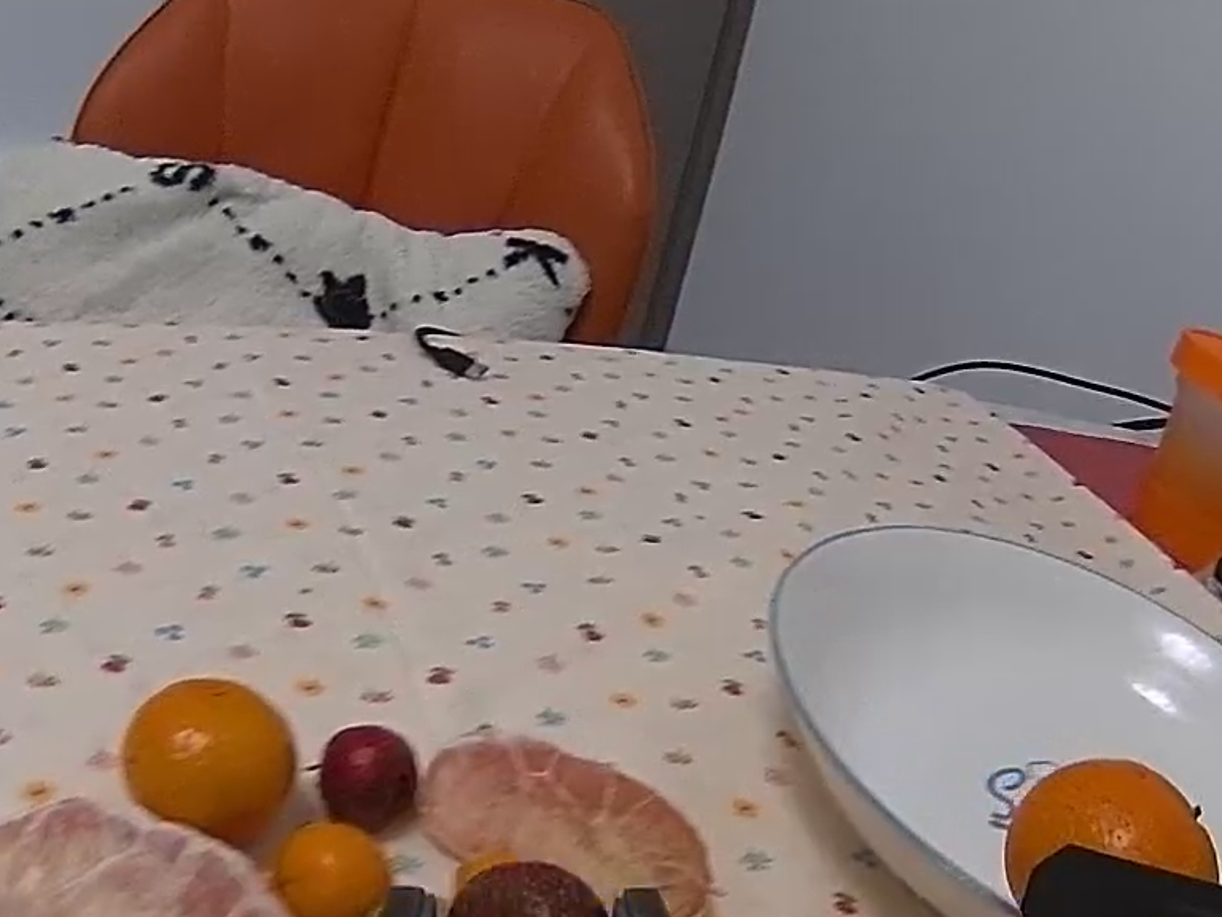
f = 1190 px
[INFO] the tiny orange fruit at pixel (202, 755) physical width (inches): 1.5
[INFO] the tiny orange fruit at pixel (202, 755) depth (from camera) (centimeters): 23.9
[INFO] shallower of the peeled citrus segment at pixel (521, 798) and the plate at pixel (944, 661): peeled citrus segment
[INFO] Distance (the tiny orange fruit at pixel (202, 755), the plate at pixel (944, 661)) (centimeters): 24.0
